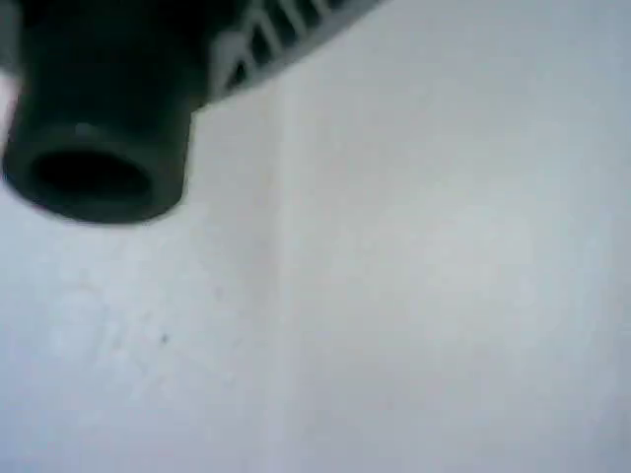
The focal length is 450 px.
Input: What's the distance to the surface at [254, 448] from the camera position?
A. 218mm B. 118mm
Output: A. 218mm
